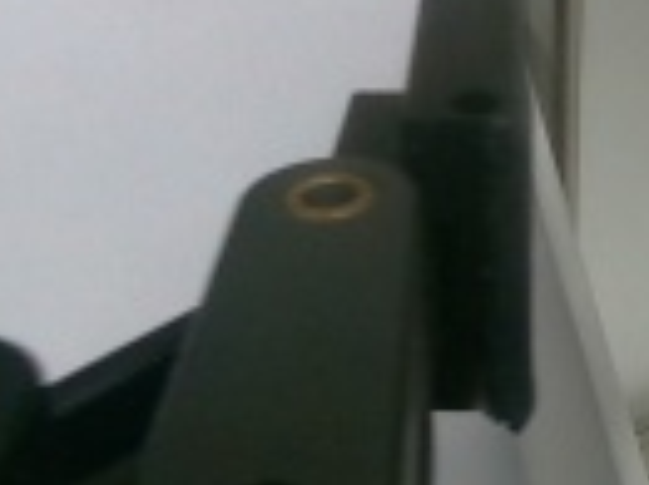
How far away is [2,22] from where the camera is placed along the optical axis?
0.236 meters

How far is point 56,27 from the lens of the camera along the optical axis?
23.5 centimetres

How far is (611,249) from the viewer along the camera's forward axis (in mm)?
150

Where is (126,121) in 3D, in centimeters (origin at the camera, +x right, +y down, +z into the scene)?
(-3.8, -2.5, 22.6)

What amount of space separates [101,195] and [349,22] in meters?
0.061

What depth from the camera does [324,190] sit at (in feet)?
0.274

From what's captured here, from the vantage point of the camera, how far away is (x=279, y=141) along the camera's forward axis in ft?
0.727

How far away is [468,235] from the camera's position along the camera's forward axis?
8.6 centimetres

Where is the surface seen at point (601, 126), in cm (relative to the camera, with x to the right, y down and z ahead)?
(3.3, -1.4, 12.5)

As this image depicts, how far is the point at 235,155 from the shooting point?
22.1 cm

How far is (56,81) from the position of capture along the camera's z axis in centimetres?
23.1

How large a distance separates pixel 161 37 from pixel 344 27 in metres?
0.038

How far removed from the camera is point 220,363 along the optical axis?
6.8 centimetres

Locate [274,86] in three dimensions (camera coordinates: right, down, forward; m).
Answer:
(-0.009, -0.032, 0.226)
